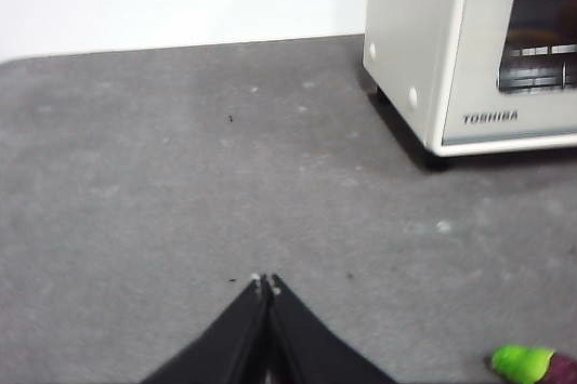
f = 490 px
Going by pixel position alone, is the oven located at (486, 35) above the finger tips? Yes.
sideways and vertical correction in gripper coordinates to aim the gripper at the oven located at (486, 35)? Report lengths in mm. Move the gripper 146 millimeters to the right and 54 millimeters up.
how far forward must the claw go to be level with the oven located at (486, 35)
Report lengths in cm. Around 24.2 centimeters forward.
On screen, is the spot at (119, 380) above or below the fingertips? In the picture, the spot at (119, 380) is below the fingertips.
